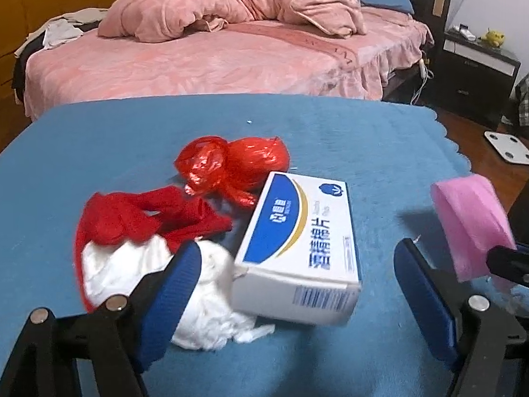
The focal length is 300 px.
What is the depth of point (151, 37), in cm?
78.3
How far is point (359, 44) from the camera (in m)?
0.959
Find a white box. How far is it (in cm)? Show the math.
Pixel: (305, 243)
Edge pixels: (242, 239), (357, 257)
Apparent span = √((357 - 242)² + (257 - 239)²) = 116 px
Physical span ≈ 5.3 cm
Distance from the camera = focal length · physical span / apparent span = 300 · 5.3 / 116 = 13.7 cm
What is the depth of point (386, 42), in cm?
111.8
